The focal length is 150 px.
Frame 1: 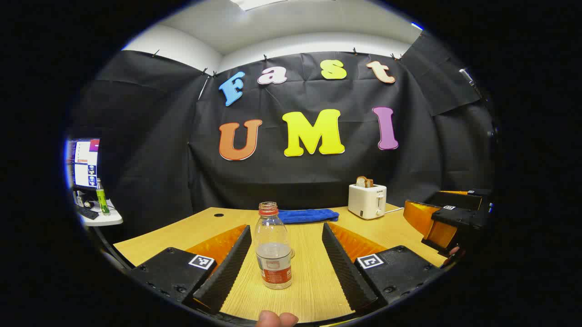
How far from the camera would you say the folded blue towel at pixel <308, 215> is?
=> 0.60 metres
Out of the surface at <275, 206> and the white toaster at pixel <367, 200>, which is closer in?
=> The surface at <275, 206>
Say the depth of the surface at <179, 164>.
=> 0.75 metres
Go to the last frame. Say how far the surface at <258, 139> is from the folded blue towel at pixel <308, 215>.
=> 0.53 metres
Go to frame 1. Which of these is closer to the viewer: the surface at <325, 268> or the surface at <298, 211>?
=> The surface at <325, 268>
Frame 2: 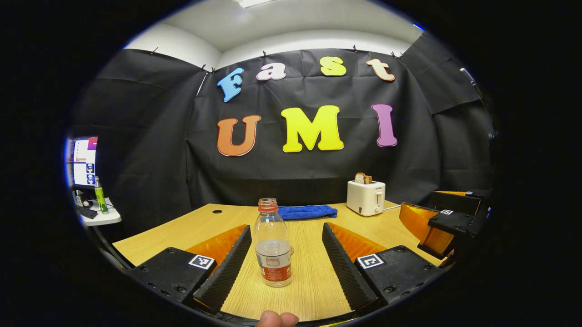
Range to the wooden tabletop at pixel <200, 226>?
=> 0.43 metres
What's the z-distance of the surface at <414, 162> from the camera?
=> 0.63 metres
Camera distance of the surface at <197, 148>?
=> 0.79 metres
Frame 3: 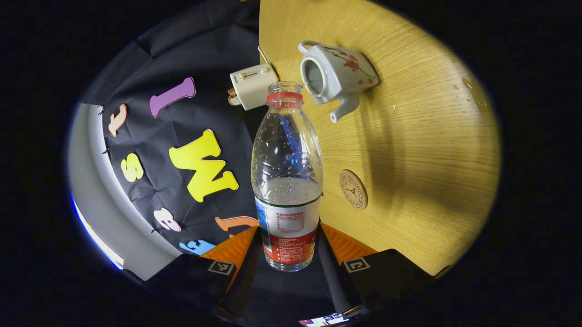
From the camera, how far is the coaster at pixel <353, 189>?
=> 0.32 metres
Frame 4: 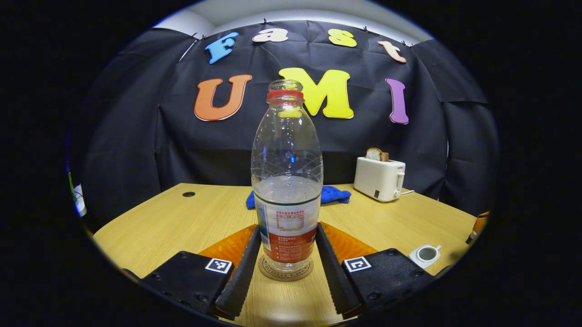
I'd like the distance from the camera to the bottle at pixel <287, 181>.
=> 0.09 metres
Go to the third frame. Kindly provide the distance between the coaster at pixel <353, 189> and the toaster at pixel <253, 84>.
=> 0.45 metres
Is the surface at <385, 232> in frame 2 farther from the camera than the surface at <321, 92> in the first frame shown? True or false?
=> False
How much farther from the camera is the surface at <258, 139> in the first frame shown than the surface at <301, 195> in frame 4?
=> 0.70 metres
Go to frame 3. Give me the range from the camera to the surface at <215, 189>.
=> 0.65 metres
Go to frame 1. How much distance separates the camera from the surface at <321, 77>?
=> 0.80 metres
